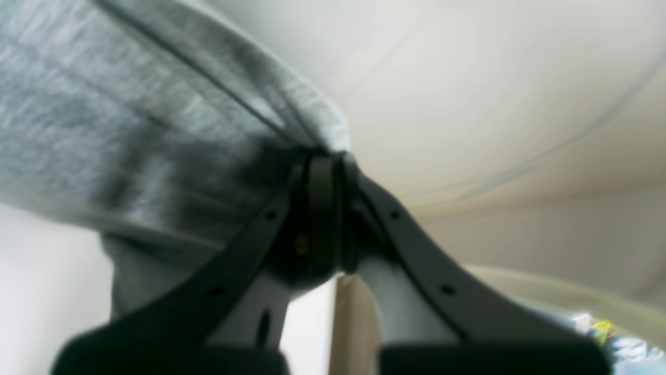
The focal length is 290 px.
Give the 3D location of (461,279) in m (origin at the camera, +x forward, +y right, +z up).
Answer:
(0.062, 0.028, -0.020)

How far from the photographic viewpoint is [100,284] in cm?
31.0

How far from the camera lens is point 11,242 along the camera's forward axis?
26.8cm

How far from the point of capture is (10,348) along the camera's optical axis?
252 millimetres

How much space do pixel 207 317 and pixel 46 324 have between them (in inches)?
14.07

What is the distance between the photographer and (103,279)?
0.312 meters

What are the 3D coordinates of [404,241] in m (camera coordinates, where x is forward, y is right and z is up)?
(0.073, 0.018, -0.014)

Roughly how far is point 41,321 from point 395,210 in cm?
37.6

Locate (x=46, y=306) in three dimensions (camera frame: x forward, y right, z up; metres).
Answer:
(0.278, -0.284, -0.117)

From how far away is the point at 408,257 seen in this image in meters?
0.067

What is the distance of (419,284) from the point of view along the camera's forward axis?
0.197ft

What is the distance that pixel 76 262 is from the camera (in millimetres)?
300

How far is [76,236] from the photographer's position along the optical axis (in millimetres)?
301

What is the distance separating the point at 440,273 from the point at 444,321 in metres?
0.013

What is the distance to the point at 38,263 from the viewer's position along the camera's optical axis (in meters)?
0.280

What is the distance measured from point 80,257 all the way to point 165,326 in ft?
1.157
